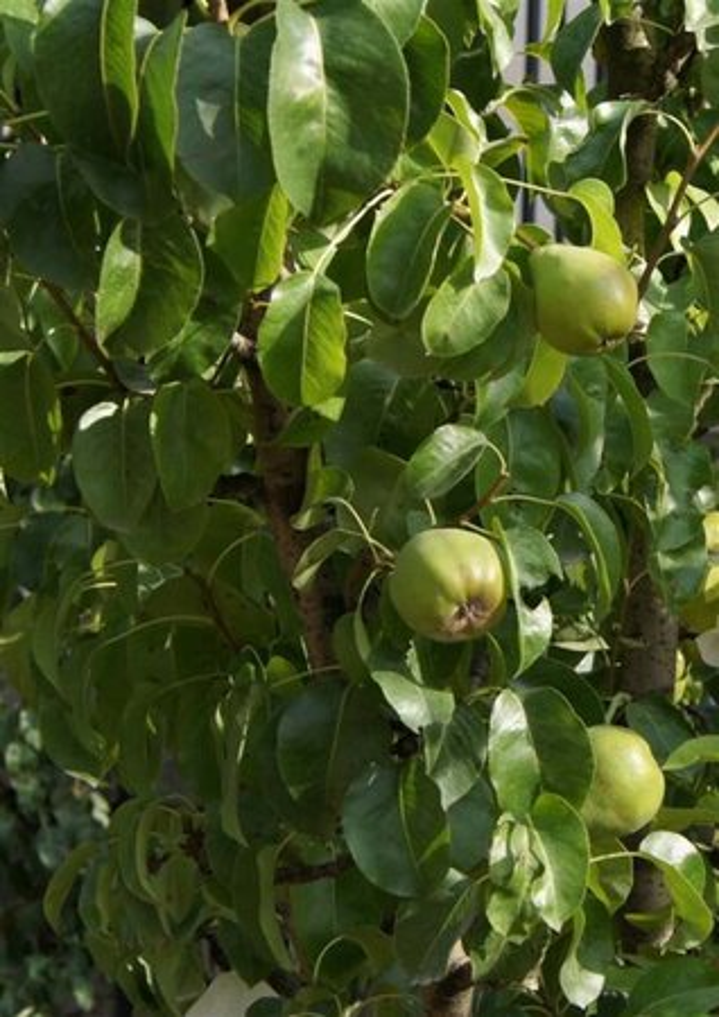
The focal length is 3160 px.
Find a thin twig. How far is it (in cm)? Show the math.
Pixel: (82, 333)
Opposite edges: (46, 281), (123, 387)
Apparent size = √((123 − 46)² + (387 − 281)²) = 131 px
Actual size ≈ 7.1 cm
Depth = focal length × actual size / apparent size = 3160 × 7.1 / 131 = 171.3 cm
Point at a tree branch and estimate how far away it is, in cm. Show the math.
Pixel: (286, 496)
Opposite edges: (249, 310), (322, 667)
Apparent size = √((322 − 249)² + (667 − 310)²) = 364 px
Actual size ≈ 19.6 cm
Depth = focal length × actual size / apparent size = 3160 × 19.6 / 364 = 170.2 cm
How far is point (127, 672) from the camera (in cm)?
183.0
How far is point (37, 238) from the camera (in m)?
1.53
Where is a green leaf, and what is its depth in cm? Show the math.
Pixel: (224, 109)
Opposite edges: (220, 25), (231, 200)
Apparent size = √((231 − 220)² + (200 − 25)²) = 175 px
Actual size ≈ 8.1 cm
Depth = focal length × actual size / apparent size = 3160 × 8.1 / 175 = 146.3 cm
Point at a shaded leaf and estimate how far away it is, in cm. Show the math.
Pixel: (405, 247)
Opposite edges: (385, 313), (423, 184)
Apparent size = √((423 − 385)² + (313 − 184)²) = 134 px
Actual size ≈ 6.6 cm
Depth = focal length × actual size / apparent size = 3160 × 6.6 / 134 = 155.6 cm
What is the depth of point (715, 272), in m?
1.78
